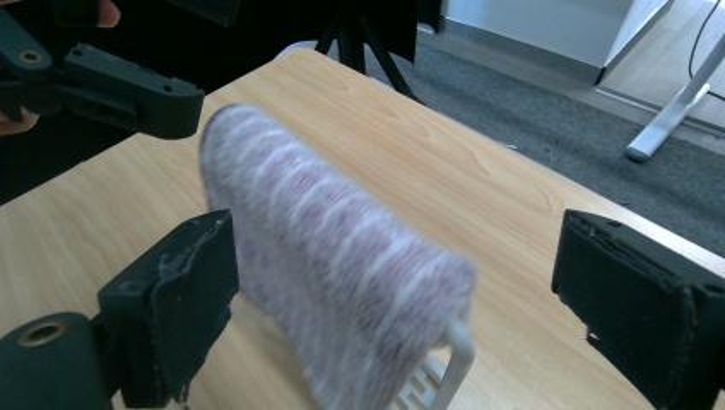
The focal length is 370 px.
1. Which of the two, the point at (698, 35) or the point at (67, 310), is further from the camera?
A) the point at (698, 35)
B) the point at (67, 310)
A) the point at (698, 35)
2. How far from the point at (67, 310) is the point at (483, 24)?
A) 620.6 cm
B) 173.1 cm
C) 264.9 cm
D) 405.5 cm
B) 173.1 cm
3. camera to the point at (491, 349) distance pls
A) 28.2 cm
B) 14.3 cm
A) 28.2 cm
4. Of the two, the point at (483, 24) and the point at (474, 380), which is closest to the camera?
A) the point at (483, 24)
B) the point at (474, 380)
B) the point at (474, 380)
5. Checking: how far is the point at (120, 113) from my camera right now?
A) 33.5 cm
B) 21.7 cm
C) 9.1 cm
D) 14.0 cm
D) 14.0 cm
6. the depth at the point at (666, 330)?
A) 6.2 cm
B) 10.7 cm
A) 6.2 cm
